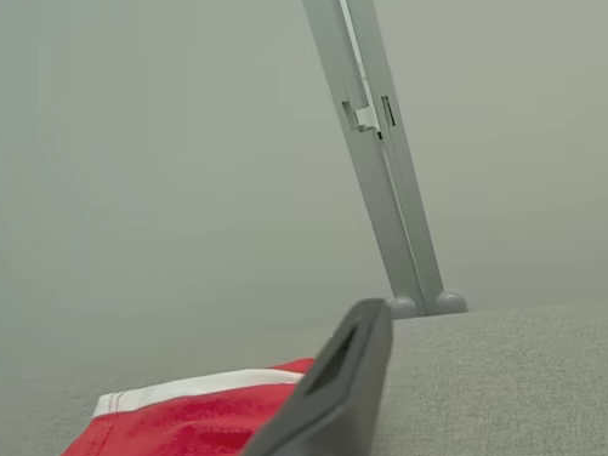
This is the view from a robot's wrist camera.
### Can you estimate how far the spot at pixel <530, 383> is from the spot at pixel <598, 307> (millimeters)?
122

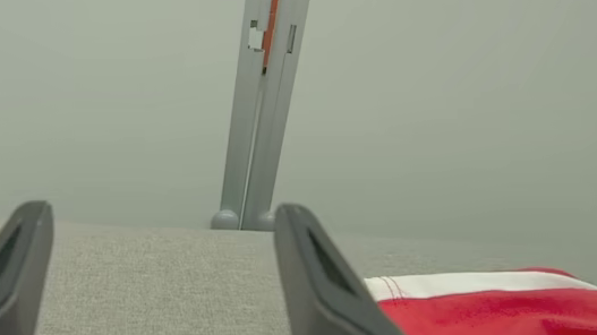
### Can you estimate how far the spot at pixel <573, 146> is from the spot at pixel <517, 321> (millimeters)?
621

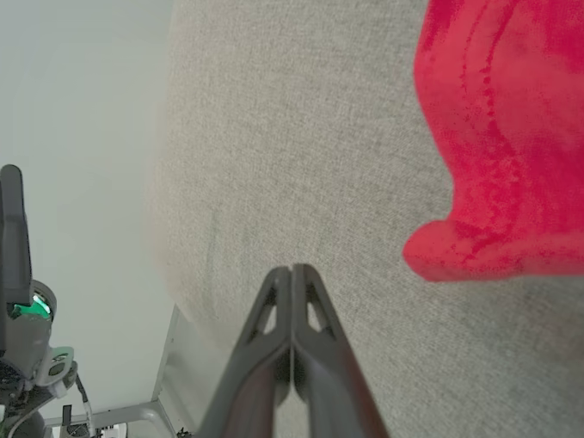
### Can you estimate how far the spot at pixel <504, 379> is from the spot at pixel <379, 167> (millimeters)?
87

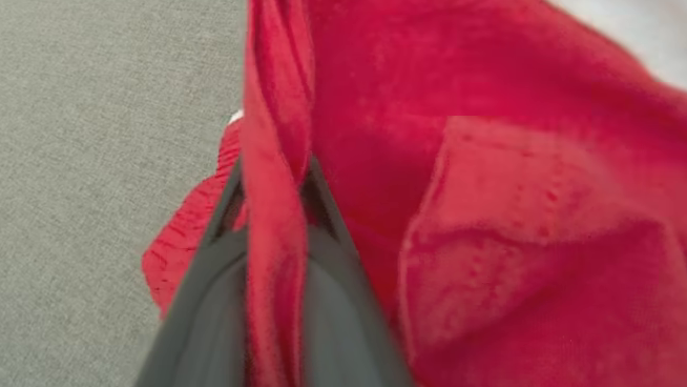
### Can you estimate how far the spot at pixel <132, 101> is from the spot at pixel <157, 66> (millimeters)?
23

